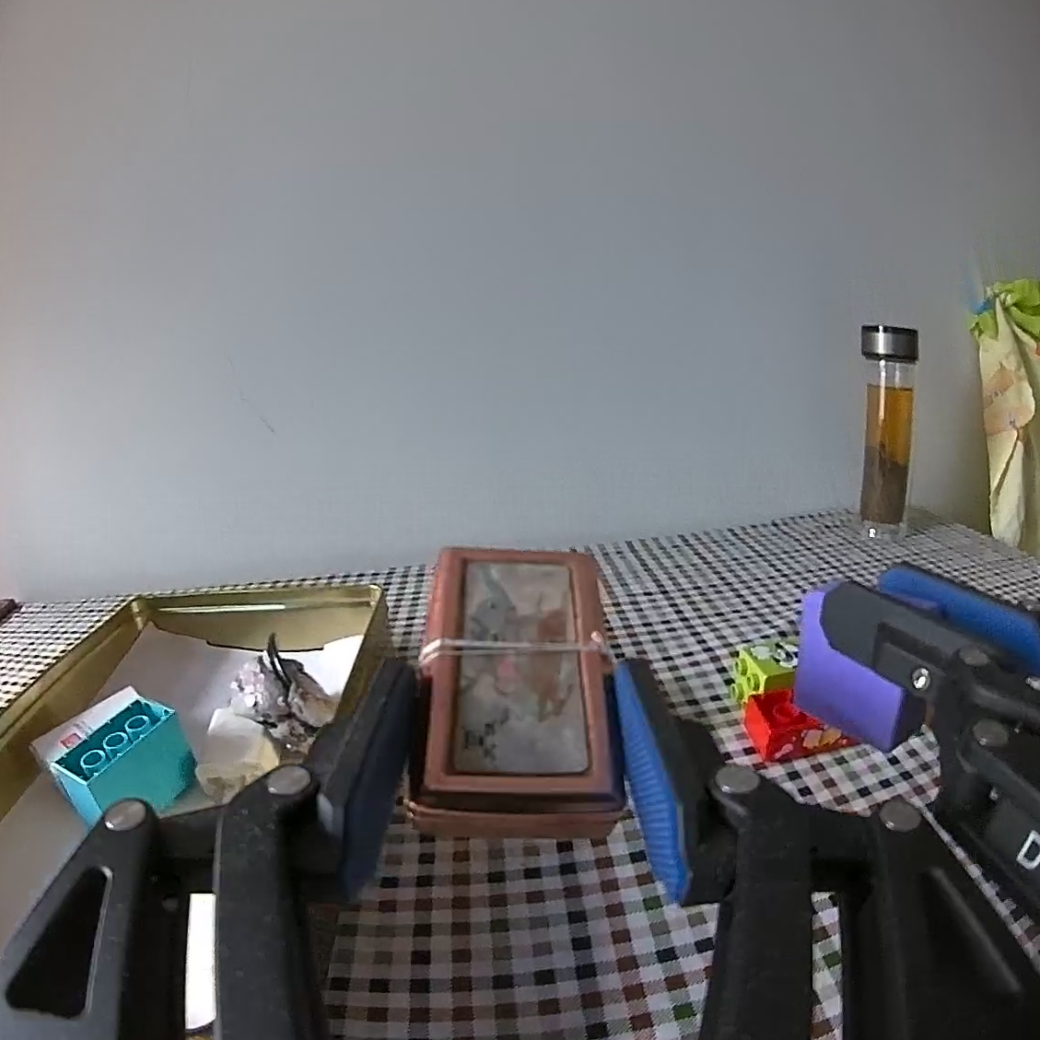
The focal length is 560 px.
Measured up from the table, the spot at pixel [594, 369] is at 16.3 cm.
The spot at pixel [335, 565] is 0.0 cm above the table.
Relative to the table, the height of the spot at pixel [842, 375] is 15.9 cm.
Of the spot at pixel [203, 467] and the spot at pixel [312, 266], the spot at pixel [312, 266] is higher.
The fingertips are 10.9 cm off the table.
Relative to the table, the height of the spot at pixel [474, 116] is 41.3 cm.
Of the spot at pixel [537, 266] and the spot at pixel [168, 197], the spot at pixel [168, 197] is higher.
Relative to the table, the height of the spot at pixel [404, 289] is 24.7 cm.
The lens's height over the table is 18.2 cm.
